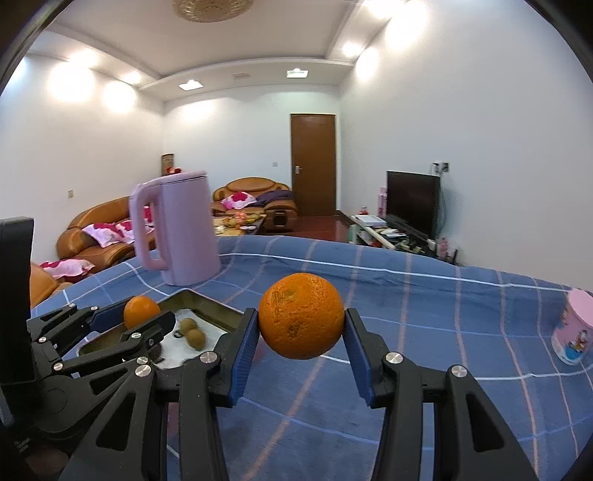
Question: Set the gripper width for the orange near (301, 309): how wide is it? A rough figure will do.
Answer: Something like 4 centimetres.

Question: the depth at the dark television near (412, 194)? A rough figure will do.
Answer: Somewhere near 157 centimetres.

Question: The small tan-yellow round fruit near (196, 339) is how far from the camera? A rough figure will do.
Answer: Approximately 24 centimetres.

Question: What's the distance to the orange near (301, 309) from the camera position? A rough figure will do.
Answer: 10 centimetres.

